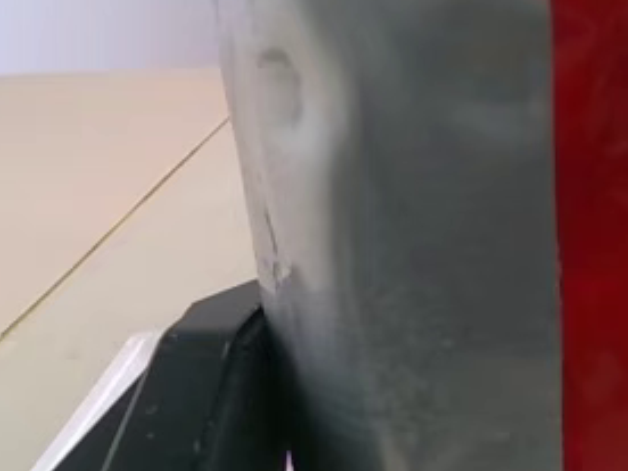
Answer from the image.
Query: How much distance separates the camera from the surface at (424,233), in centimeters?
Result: About 6.2 centimeters.
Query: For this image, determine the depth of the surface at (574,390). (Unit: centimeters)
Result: It's about 6.4 centimeters away.
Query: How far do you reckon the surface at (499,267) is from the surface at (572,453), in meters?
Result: ~0.017 meters
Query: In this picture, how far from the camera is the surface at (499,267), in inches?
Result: It's about 2.4 inches away.
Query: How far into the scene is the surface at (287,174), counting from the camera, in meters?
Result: I'd estimate 0.067 meters.
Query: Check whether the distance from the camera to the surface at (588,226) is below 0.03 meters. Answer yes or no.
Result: no
